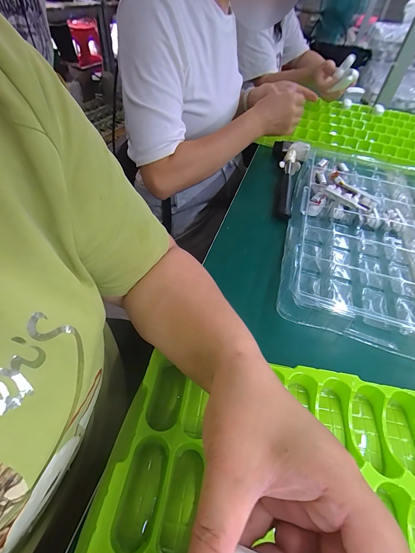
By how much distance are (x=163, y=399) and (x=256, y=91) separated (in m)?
0.706

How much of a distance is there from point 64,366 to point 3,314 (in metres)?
0.056

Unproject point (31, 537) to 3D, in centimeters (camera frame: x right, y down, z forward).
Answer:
(-15.0, 22.4, 23.6)

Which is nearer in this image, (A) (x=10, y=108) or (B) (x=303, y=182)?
(A) (x=10, y=108)

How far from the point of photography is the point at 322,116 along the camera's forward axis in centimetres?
72.7

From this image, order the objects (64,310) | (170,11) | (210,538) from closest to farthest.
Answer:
(210,538) → (64,310) → (170,11)

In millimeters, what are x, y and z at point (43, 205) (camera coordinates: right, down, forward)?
(-101, -44, 170)

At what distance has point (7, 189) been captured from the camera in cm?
15.5

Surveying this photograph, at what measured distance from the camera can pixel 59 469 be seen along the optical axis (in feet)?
0.677

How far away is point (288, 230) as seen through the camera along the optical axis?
45.6 cm

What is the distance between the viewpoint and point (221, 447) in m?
0.144

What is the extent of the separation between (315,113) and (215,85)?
0.351m

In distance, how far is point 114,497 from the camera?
201 millimetres

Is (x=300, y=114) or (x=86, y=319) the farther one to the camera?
(x=300, y=114)

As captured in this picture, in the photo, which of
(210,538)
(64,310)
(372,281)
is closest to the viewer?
(210,538)

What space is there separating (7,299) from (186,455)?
0.191 metres

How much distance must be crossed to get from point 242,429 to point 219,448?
1.5cm

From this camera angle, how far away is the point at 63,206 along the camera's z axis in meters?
0.179

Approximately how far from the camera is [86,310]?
0.217m

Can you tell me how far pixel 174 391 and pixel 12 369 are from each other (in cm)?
14.8

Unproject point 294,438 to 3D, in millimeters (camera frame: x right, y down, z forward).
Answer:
(45, 85, 144)

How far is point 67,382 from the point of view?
0.644ft

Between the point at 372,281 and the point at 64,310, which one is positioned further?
the point at 372,281
